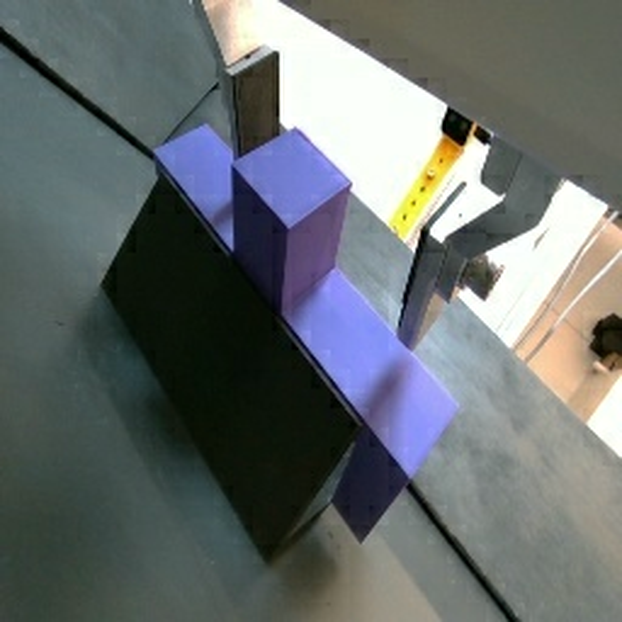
1. Could you tell me how far apart the spot at pixel (185, 149) and the spot at pixel (30, 258) really are, in centimetres? Roughly is fine. Answer in JSON.
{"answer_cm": 7}
2. Between the spot at pixel (151, 146) and the spot at pixel (44, 550), how far is it, in centimetres? Roughly is fine. Answer in JSON.
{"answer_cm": 47}
3. Tell me the distance from the camera to the spot at pixel (44, 550). Give it in centimetres. Roughly is fine. Answer in JSON.
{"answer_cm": 8}
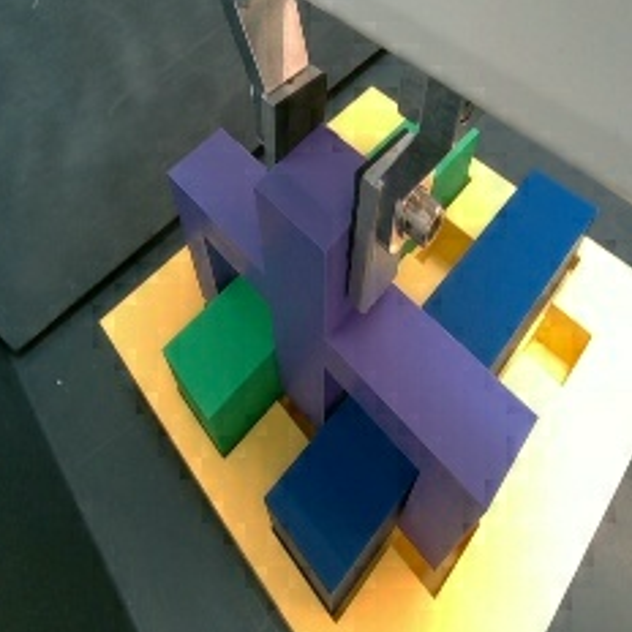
4. Could you tell me how far apart the spot at pixel (197, 516) and the spot at pixel (358, 459) really are, in centimetres? Roughly is fine. Answer in JSON.
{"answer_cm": 12}
5. Between the spot at pixel (50, 211) and the spot at pixel (151, 330), how far is it, in centimetres? Roughly is fine. Answer in JSON.
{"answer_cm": 13}
6. Tell me the distance from the camera to the spot at pixel (358, 459). Give it in centimetres. Roughly is fine. Answer in JSON.
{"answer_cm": 17}
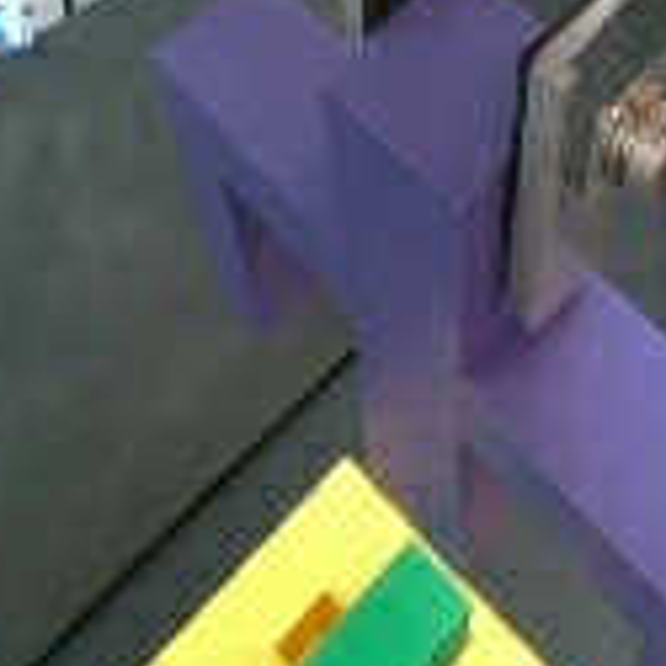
7. Could you tell me how far apart the spot at pixel (29, 162) and the spot at pixel (114, 285) really are, in centimetres? Roughly is fine. Answer in JSON.
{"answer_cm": 6}
8. Between the spot at pixel (82, 226) and the spot at pixel (55, 338), how far is it, in centimetres? Roughly is fine. Answer in JSON.
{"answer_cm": 5}
9. Tell me the distance from the camera to the spot at pixel (114, 285). Give it in centimetres. Roughly is fine. Answer in JSON.
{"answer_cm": 47}
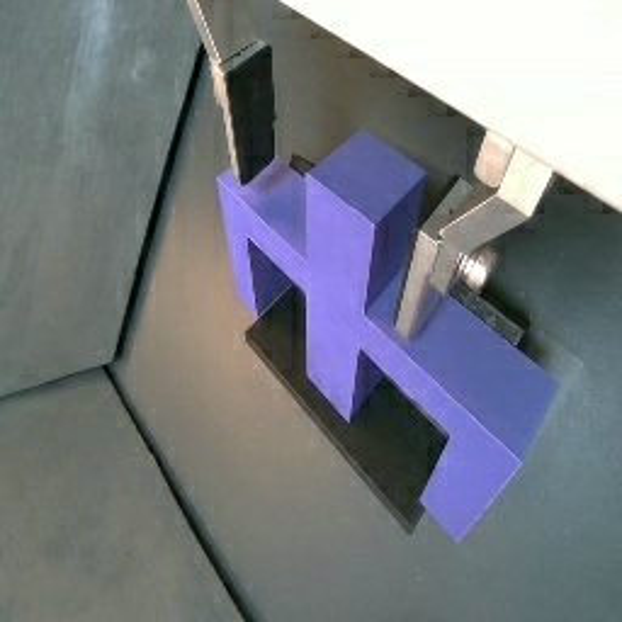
10. Could you tell me how far apart the spot at pixel (506, 234) and the spot at pixel (193, 200) really are, in centimetres? Roughly is fine. Answer in JSON.
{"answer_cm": 23}
11. Between the spot at pixel (103, 258) and the spot at pixel (465, 137), how far is it, in centimetres? Roughly is fine. Answer in JSON.
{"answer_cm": 29}
12. Tell me the distance from the camera to the spot at pixel (465, 137). Give it in centimetres. Roughly is fine. Answer in JSON.
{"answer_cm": 19}
